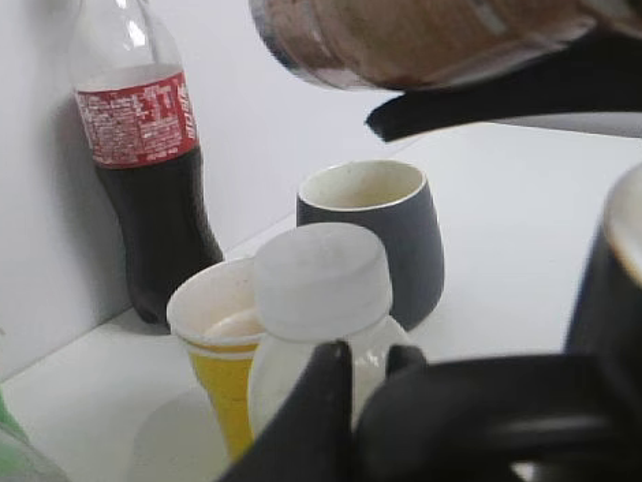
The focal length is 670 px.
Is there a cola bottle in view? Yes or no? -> yes
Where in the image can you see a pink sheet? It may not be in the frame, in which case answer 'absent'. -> absent
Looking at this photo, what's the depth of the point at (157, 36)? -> 38.4 cm
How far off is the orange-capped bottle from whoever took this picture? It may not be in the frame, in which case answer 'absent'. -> absent
